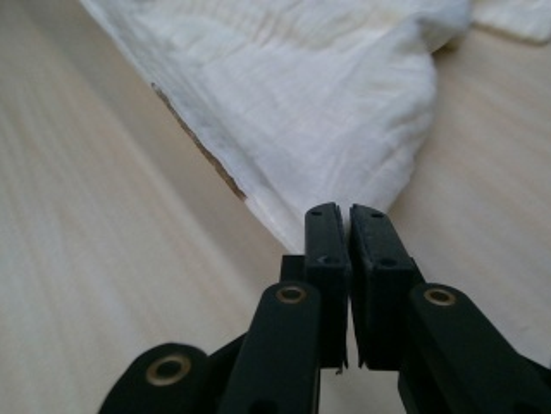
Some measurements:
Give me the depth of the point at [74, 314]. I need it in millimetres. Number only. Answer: 149
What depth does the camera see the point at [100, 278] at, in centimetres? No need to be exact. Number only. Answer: 15
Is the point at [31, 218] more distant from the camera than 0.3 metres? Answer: No.
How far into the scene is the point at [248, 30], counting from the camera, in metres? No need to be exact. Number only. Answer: 0.21
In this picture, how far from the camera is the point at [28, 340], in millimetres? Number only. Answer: 147
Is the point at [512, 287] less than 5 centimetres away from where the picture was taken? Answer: No.
